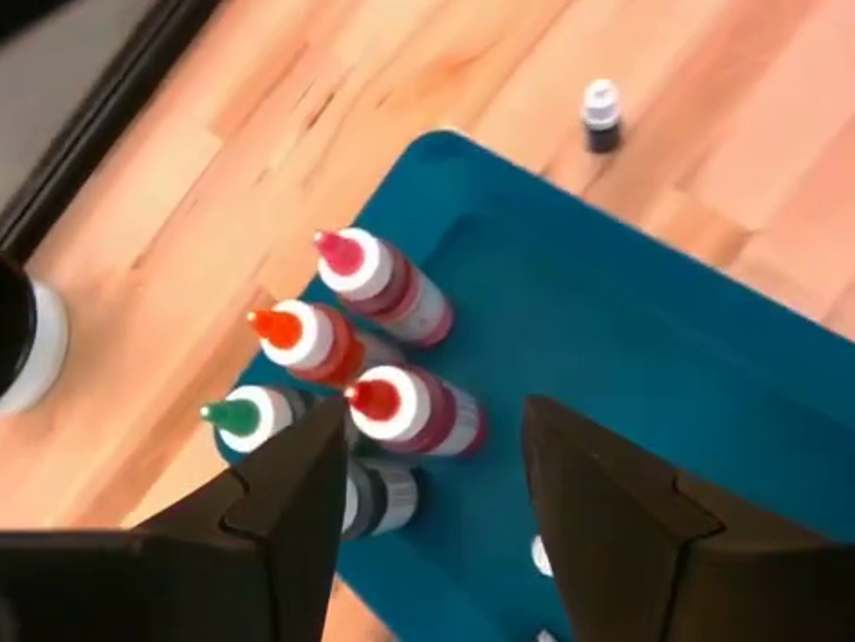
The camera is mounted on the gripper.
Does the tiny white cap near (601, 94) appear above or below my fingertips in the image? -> The tiny white cap near (601, 94) appears above the fingertips in the image.
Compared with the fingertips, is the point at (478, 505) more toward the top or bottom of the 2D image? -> The point at (478, 505) is nearer the bottom of the 2D image than the fingertips.
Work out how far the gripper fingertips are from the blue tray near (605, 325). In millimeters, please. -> 204 mm in a straight line.
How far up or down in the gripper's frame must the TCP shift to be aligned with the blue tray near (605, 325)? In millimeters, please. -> The gripper should go 44 mm down.
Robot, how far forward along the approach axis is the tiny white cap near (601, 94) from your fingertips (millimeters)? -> Roughly 195 mm ahead of the tips.
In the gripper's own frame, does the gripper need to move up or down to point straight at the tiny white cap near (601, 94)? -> It's up in the gripper's frame.
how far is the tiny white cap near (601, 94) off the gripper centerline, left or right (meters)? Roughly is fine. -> Should be 0.09 m right.
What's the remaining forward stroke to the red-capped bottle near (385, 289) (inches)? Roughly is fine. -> 5 in from the fingertips.
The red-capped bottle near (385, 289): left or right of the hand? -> Looks like left.
